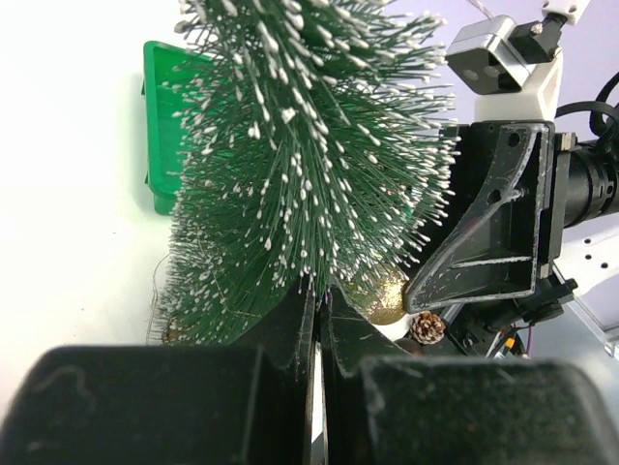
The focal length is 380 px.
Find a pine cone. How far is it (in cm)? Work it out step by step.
Position in the image: (427, 325)
Edge pixels: (411, 324), (443, 331)
Apparent span = √((443 − 411)² + (331 − 324)²) = 33 px
Real span ≈ 4.3 cm
Distance = focal length × real span ÷ apparent span = 380 × 4.3 ÷ 33 = 49.5 cm
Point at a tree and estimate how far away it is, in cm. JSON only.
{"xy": [319, 159], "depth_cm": 11.3}
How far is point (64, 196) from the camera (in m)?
0.385
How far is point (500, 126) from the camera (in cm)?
23.1
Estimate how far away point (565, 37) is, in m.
0.633
